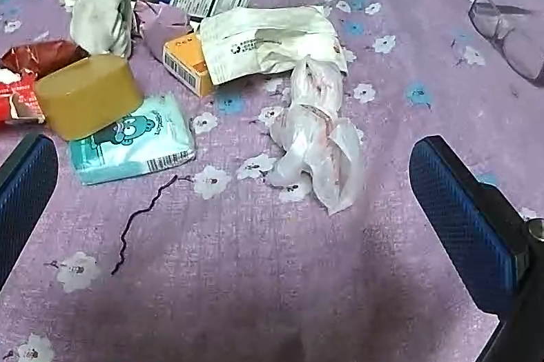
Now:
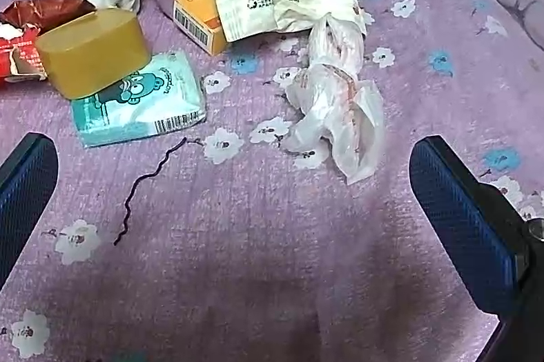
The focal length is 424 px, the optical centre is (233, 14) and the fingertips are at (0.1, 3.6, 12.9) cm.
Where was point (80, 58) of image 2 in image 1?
[76, 101]
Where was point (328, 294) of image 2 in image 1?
[311, 315]
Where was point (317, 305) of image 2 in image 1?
[302, 325]
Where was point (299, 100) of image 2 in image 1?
[281, 138]
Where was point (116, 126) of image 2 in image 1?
[111, 165]
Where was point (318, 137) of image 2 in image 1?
[299, 172]
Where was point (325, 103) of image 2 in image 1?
[304, 140]
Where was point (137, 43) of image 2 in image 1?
[129, 87]
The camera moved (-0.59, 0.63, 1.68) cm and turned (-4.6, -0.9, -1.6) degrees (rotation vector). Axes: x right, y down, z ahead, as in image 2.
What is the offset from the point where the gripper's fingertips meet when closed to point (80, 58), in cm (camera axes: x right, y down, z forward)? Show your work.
Same point in image 1: (76, 101)
Lens distortion: too large to triangulate
Estimated depth: about 23.4 cm
Right of the camera: about -8.9 cm
Down from the camera: about 2.6 cm
From the fingertips = (right, down, depth) - fingertips = (-8.9, 2.6, 23.4) - (0.1, 3.6, 12.9) = (-9.0, -1.0, 10.5) cm
Between the fingers? no
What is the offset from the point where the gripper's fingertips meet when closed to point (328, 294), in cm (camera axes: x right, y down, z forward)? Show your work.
Same point in image 1: (311, 315)
Lens distortion: too large to triangulate
Estimated depth: about 14.4 cm
Right of the camera: about 3.9 cm
Down from the camera: about 11.6 cm
From the fingertips = (right, down, depth) - fingertips = (3.9, 11.6, 14.4) - (0.1, 3.6, 12.9) = (3.8, 8.0, 1.5) cm
Between the fingers? no
